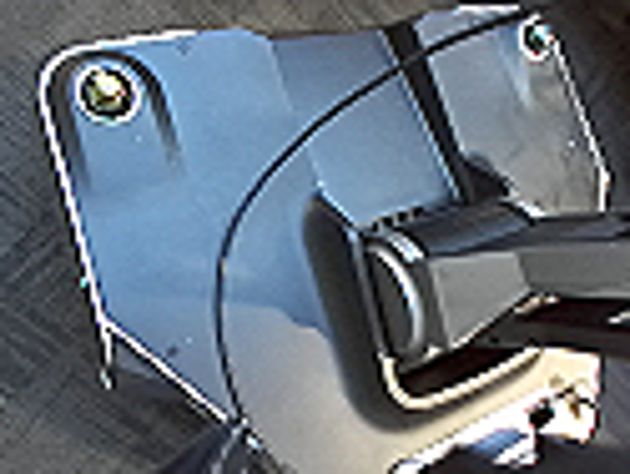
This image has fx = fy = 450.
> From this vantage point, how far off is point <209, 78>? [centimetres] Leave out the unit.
41.6
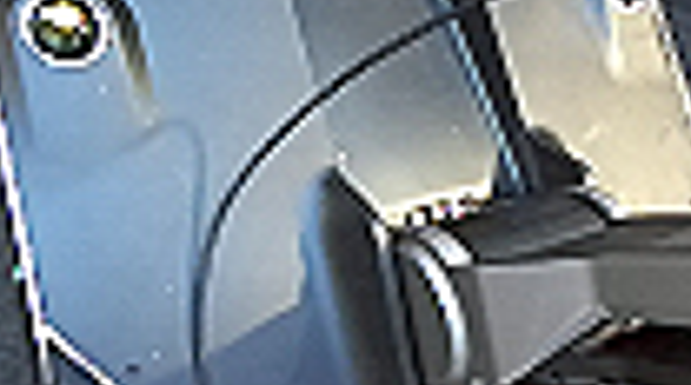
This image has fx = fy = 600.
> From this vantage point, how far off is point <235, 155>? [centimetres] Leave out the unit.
42.7
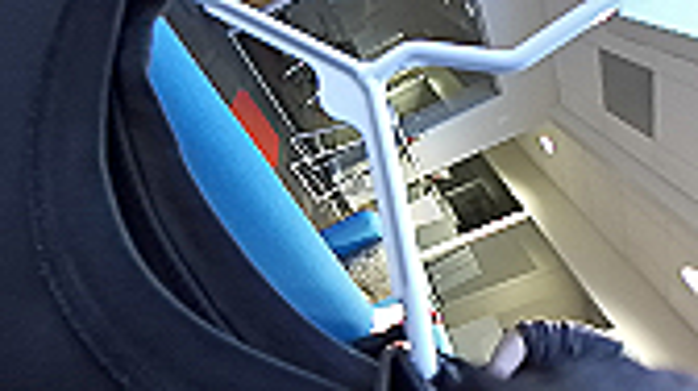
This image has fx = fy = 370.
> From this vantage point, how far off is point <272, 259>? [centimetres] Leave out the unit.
82.6
